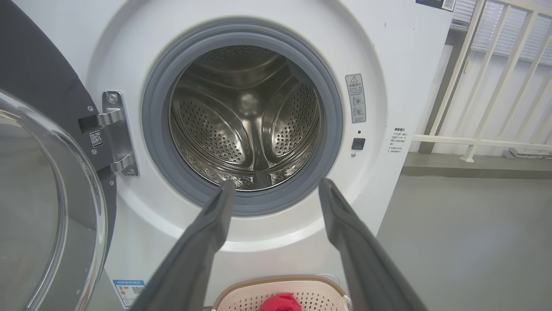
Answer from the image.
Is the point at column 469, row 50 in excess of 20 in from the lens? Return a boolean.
True

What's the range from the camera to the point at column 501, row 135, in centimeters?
Approximately 154.1 cm.

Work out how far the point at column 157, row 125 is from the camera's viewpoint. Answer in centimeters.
I'd estimate 33.9 cm.

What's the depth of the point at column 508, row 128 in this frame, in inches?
I'd say 60.4 in.

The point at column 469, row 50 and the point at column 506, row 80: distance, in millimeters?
345 mm or so.

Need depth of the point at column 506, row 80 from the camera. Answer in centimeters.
Estimated at 135.1 cm.

